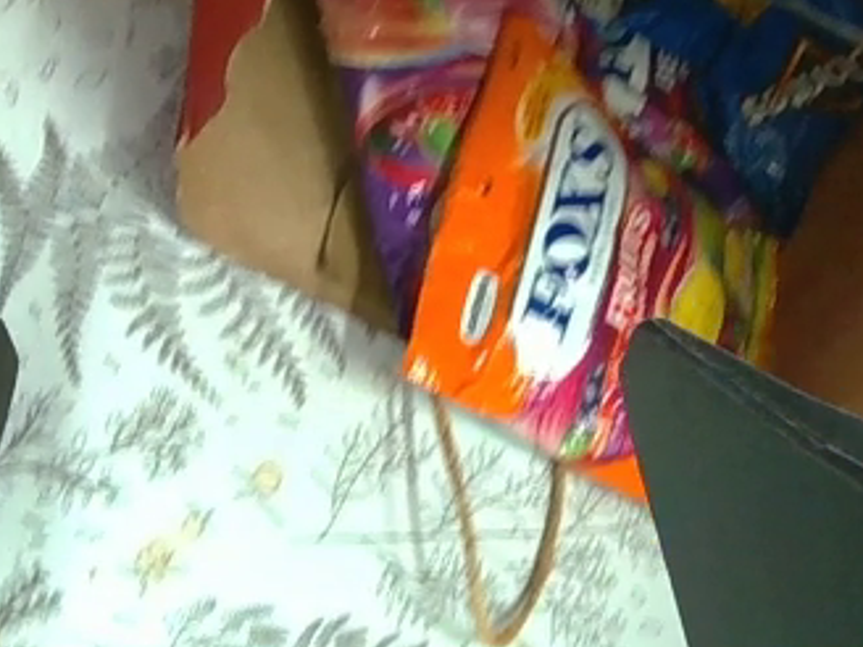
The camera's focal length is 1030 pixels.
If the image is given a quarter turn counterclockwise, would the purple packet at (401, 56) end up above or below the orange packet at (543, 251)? Below.
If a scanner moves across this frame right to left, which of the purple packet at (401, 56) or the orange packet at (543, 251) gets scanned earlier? The orange packet.
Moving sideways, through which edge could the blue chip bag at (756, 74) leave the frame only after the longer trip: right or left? Left.
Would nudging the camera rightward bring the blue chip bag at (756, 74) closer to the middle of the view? Yes.
